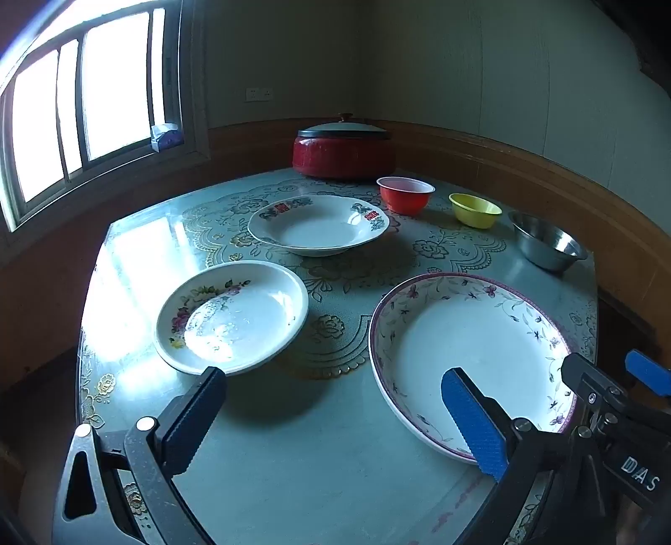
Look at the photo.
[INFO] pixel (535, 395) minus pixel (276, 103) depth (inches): -39.7
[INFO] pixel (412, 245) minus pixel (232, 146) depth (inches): -30.9
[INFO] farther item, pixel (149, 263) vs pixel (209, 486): pixel (149, 263)
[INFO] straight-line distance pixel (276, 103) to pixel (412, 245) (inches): 53.8
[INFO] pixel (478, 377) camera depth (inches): 7.1
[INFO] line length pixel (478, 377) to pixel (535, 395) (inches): 2.4
